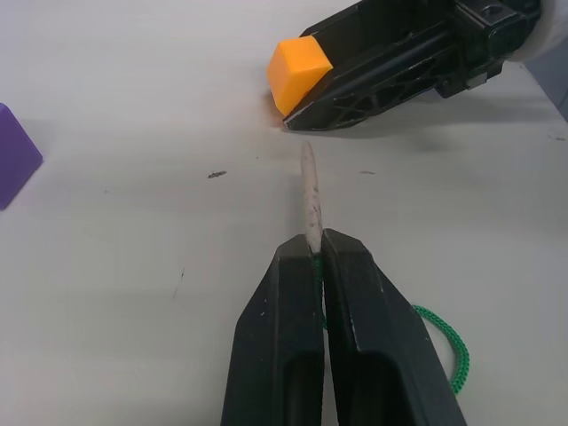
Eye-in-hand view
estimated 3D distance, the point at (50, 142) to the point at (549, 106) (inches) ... 10
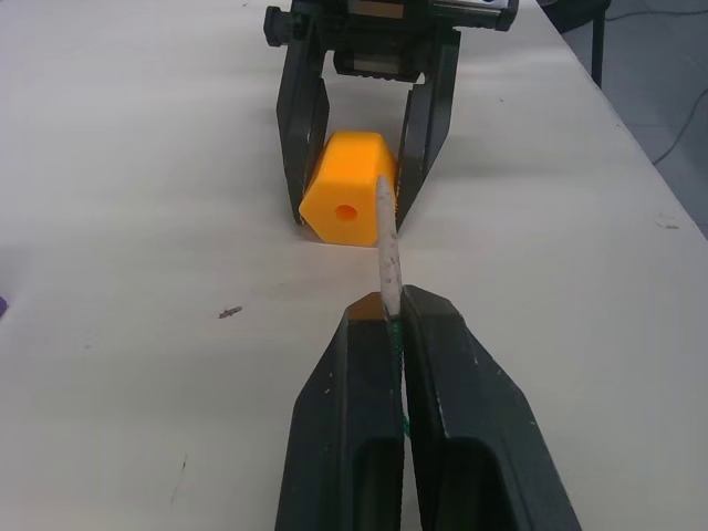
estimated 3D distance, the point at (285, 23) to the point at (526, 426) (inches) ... 6
